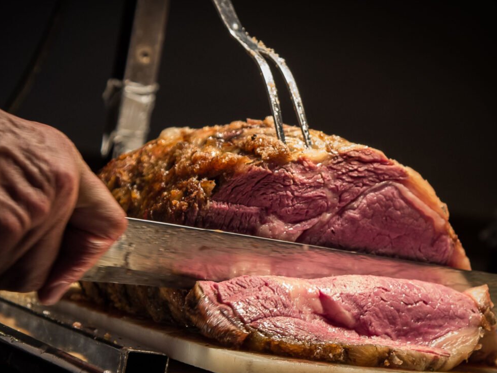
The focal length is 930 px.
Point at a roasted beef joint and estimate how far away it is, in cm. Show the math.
Position in the image: (314, 217)
Opposite edges: (102, 170), (491, 319)
Apparent size = √((491 − 102)² + (319 − 170)²) = 417 px
Physical size ≈ 26.4 cm
Depth = focal length × physical size / apparent size = 930 × 26.4 / 417 = 58.9 cm
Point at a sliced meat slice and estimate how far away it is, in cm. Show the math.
Position in the image: (346, 319)
Opposite edges: (187, 308), (491, 328)
Apparent size = √((491 − 187)² + (328 − 308)²) = 305 px
Physical size ≈ 18.3 cm
Depth = focal length × physical size / apparent size = 930 × 18.3 / 305 = 55.8 cm
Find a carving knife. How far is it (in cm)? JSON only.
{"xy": [288, 258], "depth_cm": 57.7}
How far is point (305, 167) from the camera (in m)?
0.593
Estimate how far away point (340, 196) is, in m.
0.602
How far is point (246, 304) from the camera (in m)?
0.539
